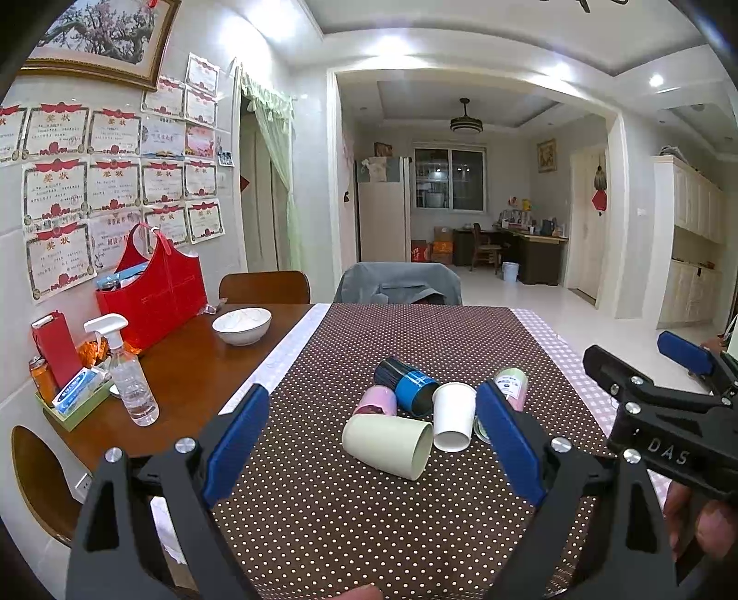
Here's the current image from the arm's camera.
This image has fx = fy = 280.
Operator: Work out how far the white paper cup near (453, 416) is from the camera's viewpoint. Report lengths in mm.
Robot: 363mm
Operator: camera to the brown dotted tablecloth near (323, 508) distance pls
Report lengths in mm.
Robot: 279mm
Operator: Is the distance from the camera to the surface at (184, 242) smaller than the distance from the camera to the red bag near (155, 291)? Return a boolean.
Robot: false
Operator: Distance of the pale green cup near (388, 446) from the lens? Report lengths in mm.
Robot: 309mm
